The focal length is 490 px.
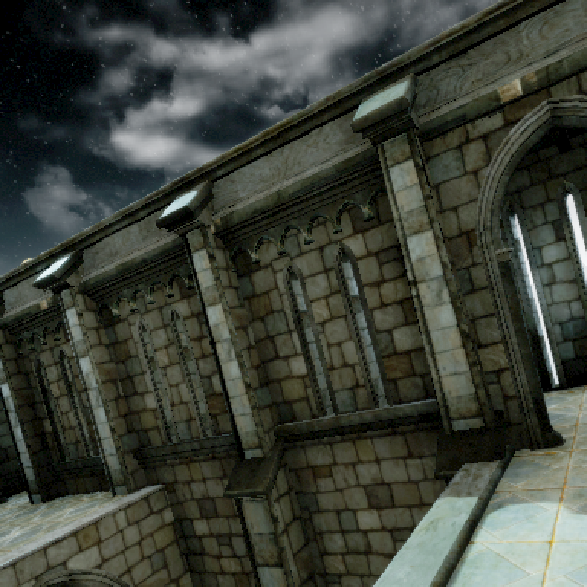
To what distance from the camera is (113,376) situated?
10417mm

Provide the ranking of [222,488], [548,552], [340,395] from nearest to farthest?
[548,552]
[340,395]
[222,488]

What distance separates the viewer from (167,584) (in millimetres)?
9284

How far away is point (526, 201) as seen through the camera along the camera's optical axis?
859cm

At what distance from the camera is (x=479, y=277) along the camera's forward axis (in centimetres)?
600

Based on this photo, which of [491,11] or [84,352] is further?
[84,352]

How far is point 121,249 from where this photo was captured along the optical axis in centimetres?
1000

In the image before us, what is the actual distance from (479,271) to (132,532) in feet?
25.4

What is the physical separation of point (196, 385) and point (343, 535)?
152 inches

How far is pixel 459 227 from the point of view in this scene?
20.1 feet

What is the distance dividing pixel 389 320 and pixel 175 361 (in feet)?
14.8

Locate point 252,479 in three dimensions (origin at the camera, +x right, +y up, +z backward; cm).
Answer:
(-63, -298, -768)

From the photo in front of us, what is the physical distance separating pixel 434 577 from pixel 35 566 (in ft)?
23.0

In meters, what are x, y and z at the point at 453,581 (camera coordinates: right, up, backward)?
(1.20, -2.18, -3.36)

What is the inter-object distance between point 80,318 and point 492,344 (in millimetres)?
8000

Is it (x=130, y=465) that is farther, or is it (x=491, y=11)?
(x=130, y=465)

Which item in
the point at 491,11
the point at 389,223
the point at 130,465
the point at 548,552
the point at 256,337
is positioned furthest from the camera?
the point at 130,465

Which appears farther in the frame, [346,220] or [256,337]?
[256,337]

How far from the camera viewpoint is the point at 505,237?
8824 millimetres

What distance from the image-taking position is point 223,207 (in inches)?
332

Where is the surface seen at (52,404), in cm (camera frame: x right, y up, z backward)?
(-555, -266, -1206)

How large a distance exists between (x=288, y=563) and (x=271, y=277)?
15.0 ft

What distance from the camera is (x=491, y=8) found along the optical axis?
5.81 m
